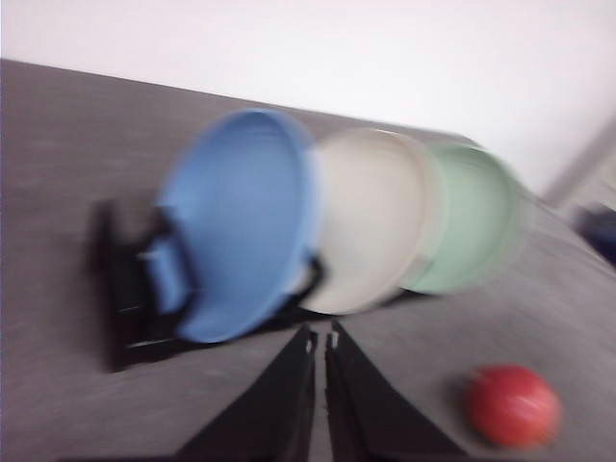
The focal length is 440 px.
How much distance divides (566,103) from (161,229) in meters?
1.259

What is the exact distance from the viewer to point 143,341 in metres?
0.353

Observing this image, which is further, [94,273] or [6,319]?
[94,273]

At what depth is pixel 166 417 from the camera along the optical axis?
0.341 meters

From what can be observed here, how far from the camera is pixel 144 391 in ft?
1.147

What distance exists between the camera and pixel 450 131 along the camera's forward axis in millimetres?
1138

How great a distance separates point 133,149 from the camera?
57.2 cm

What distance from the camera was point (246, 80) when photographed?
0.782 meters

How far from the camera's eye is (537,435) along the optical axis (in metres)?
0.414

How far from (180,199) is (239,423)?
386 millimetres

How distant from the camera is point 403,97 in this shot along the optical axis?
0.982 meters

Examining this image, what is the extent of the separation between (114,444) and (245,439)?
0.300 metres

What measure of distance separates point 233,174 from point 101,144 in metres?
0.234

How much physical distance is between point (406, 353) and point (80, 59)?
61.4 centimetres

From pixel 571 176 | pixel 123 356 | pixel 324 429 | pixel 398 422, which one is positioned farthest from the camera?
pixel 571 176

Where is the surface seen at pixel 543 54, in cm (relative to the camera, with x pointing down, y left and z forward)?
(-42.8, -54.3, 107.0)

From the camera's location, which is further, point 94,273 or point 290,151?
point 94,273

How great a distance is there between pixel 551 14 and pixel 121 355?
1.101 m

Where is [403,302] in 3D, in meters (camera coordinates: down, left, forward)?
(0.093, -0.107, 0.559)

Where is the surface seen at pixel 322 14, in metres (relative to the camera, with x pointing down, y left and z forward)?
(-0.372, -0.005, 0.759)

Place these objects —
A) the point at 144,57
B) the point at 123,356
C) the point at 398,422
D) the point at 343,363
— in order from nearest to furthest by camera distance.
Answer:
the point at 398,422
the point at 343,363
the point at 123,356
the point at 144,57

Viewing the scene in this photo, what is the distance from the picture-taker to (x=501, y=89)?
3.618 feet

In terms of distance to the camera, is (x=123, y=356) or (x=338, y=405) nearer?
(x=338, y=405)
